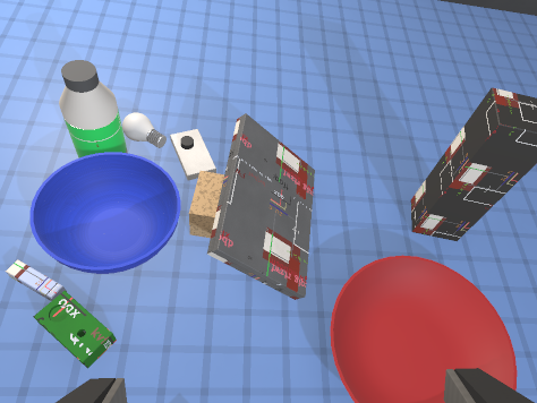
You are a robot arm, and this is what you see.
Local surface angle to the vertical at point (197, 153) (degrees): 89
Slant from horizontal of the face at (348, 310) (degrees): 40
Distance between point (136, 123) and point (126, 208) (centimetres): 10
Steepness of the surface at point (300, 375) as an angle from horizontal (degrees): 0
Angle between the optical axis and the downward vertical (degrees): 35
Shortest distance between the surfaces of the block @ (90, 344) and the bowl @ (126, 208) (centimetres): 2
